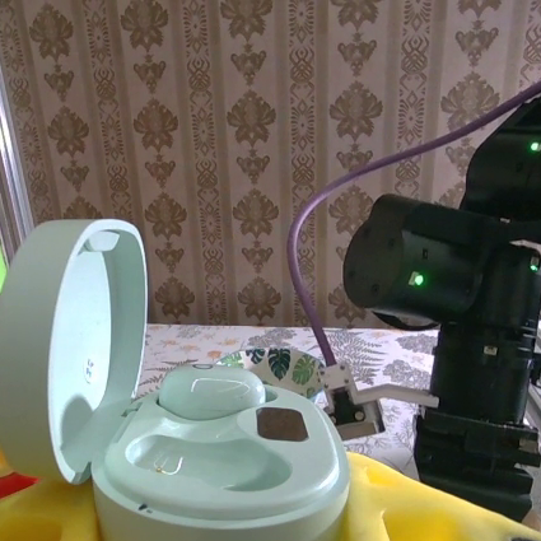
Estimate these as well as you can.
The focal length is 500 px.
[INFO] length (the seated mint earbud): 2.1 centimetres
